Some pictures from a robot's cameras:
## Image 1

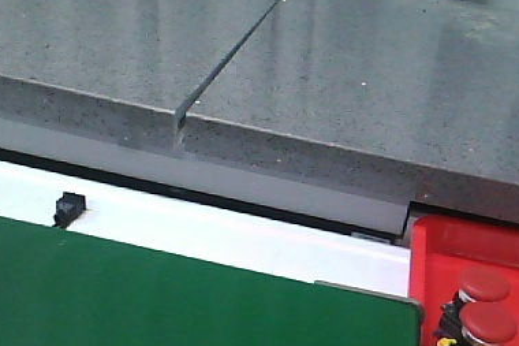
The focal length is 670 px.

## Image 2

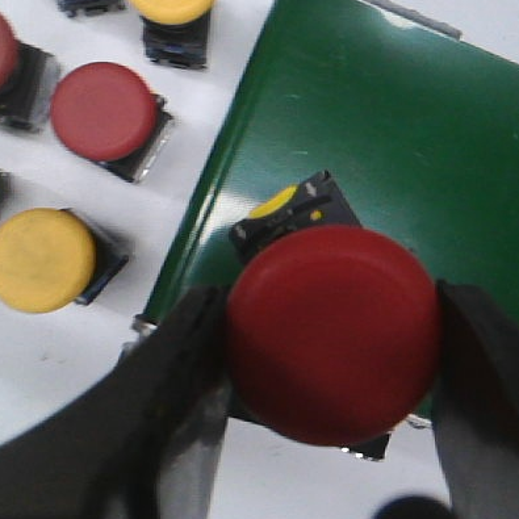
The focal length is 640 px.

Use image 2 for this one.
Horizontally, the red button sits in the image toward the left.
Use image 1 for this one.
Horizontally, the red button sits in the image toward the right.
